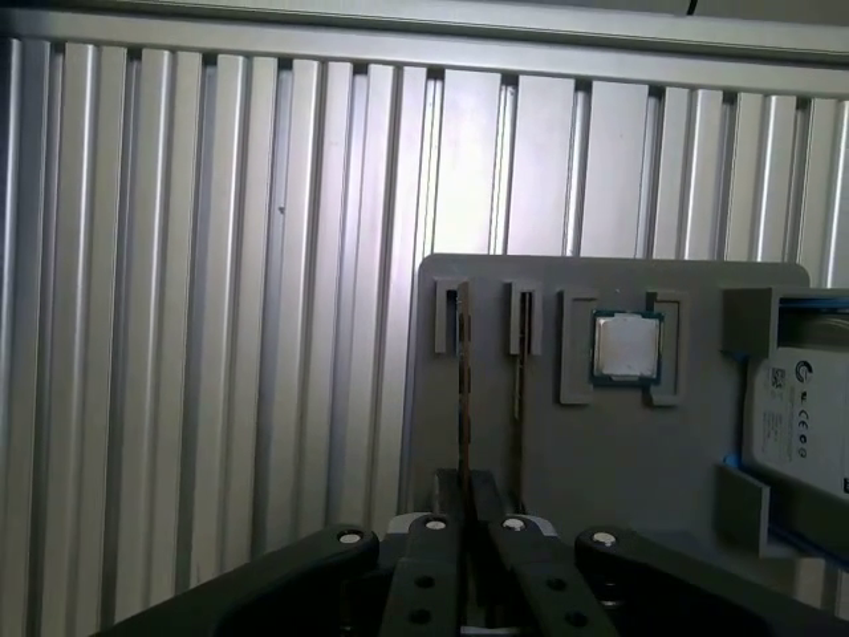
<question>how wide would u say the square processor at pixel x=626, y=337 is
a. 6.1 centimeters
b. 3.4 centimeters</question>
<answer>b. 3.4 centimeters</answer>
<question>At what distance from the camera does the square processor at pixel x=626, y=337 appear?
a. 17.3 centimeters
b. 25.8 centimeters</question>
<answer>b. 25.8 centimeters</answer>
